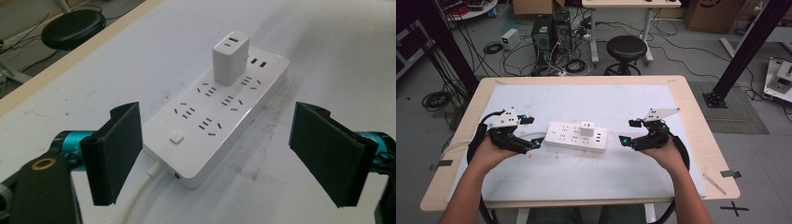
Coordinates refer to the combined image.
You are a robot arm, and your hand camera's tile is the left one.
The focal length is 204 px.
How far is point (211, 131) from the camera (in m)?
0.219
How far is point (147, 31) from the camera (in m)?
0.427
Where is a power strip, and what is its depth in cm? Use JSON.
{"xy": [219, 120], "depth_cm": 22.7}
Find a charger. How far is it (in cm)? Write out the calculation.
Position in the image: (230, 58)
Endpoints: (230, 34), (230, 85)
Size in pixels = 85 - 34 = 51 px
True size: about 6.2 cm
Depth = focal length * true size / size in pixels = 204 * 6.2 / 51 = 24.8 cm
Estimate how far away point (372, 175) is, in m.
0.203
